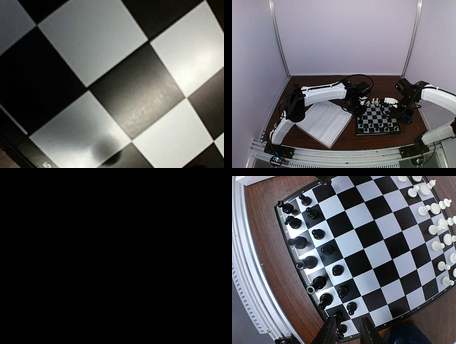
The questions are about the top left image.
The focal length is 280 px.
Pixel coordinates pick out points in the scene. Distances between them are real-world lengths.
**Question:** Estimate the distance that separates point (165, 135) and point (41, 21).
**Answer:** 7.4 cm

**Question:** Camera distance of point (41, 21)?
**Answer:** 10.0 cm

**Question:** distance from camera to point (104, 60)?
**Answer:** 11.0 cm

**Question:** Depth estimate for point (131, 126), please.
**Answer:** 12.1 cm

**Question:** What is the true 3D distance from point (68, 131) to point (131, 126)?
**Answer:** 2.8 cm

**Question:** Quick one: depth of point (85, 79)?
**Answer:** 11.0 cm

**Question:** Find the distance between point (165, 135) and the camera.
**Answer:** 12.6 cm

**Question:** How far from point (85, 79) is point (104, 60)?
**Answer:** 1.1 cm

